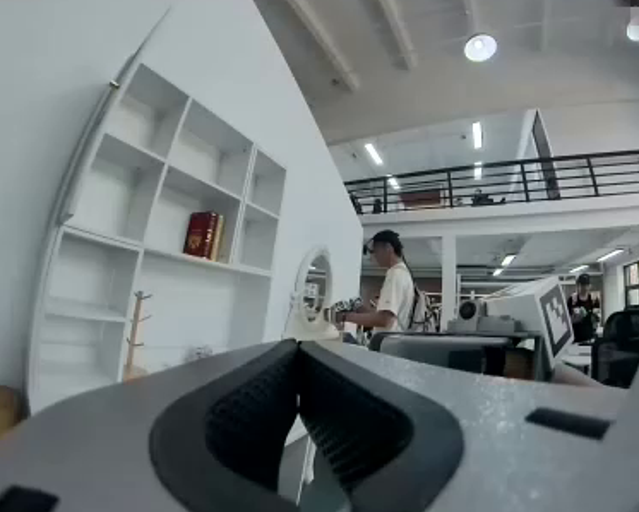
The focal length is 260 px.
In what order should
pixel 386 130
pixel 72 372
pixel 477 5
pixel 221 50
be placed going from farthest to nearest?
pixel 386 130 > pixel 477 5 > pixel 221 50 > pixel 72 372

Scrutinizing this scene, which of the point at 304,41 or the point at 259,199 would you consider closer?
the point at 259,199

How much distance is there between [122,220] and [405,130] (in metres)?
5.91

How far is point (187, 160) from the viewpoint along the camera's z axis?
3.602ft

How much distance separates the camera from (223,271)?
1.35 m

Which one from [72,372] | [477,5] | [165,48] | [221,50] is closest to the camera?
[72,372]

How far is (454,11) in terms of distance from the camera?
3141mm

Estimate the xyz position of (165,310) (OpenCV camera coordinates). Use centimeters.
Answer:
(-68.7, 26.7, 105.1)

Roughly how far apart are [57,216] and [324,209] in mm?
2014

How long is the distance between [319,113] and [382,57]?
2.00 m

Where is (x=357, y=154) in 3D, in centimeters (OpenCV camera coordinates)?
(101.2, -258.8, 632.1)

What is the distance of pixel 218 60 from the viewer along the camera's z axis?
1193 millimetres

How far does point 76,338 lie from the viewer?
2.355ft

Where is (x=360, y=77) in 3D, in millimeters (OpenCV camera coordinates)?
(1062, -4155, 5202)

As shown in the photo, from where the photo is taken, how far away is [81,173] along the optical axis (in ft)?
1.20

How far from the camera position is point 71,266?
689 millimetres

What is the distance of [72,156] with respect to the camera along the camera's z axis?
65.9 centimetres

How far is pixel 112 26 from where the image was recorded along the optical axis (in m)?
0.64

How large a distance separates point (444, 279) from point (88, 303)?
14.761 feet

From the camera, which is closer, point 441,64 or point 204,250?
point 204,250

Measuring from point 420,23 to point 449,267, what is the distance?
4.53m

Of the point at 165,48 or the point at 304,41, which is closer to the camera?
the point at 165,48

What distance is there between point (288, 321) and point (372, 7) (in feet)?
17.42
